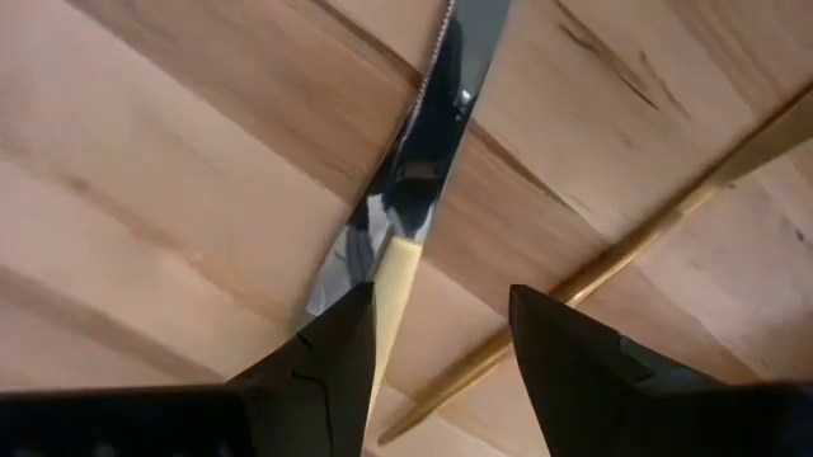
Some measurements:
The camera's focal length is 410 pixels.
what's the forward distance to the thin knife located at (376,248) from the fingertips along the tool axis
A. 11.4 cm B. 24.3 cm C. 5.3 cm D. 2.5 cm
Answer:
D. 2.5 cm
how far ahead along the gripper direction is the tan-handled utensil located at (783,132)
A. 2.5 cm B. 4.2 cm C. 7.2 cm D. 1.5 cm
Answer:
A. 2.5 cm
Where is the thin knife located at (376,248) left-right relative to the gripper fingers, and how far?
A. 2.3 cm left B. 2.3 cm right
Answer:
A. 2.3 cm left
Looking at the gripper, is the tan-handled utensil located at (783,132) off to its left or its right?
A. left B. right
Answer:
B. right
